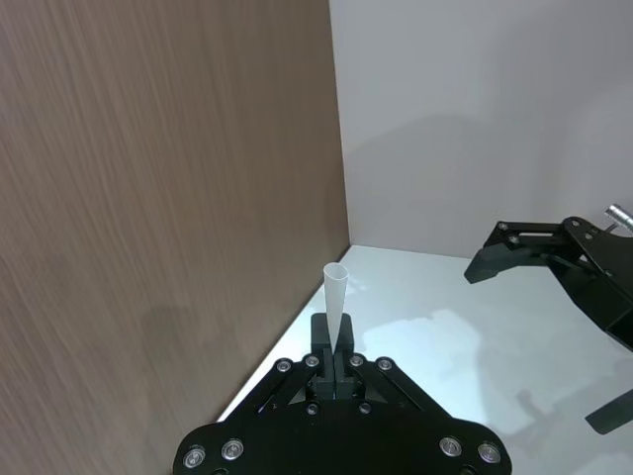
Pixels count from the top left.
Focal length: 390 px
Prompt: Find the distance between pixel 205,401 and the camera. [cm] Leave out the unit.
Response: 45.2

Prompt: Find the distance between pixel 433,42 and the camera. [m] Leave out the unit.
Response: 0.550

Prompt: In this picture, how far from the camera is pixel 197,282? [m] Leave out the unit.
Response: 0.414

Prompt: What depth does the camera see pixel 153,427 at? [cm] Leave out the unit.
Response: 38.1

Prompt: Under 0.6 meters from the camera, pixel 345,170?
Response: no

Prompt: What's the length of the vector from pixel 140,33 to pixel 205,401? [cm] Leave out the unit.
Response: 38.2

